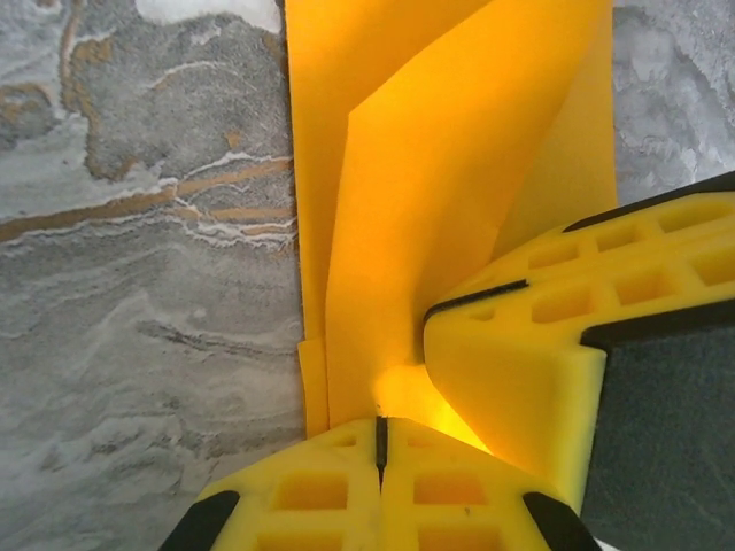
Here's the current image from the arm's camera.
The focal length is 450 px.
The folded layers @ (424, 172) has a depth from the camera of 3.5 inches.
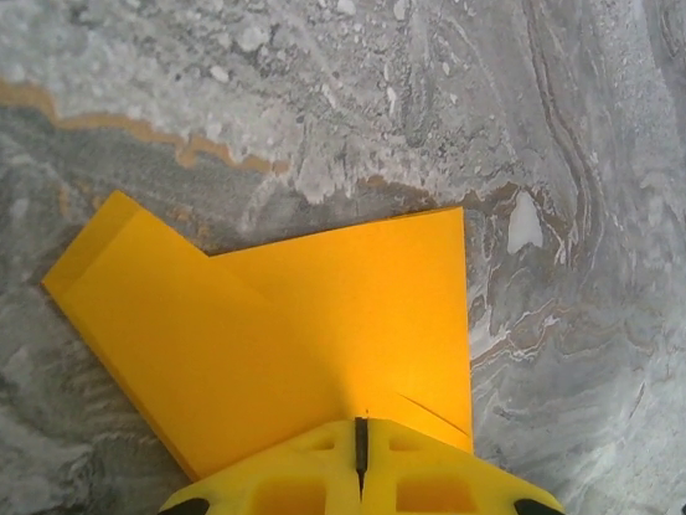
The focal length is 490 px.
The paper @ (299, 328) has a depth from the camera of 3.2 inches.
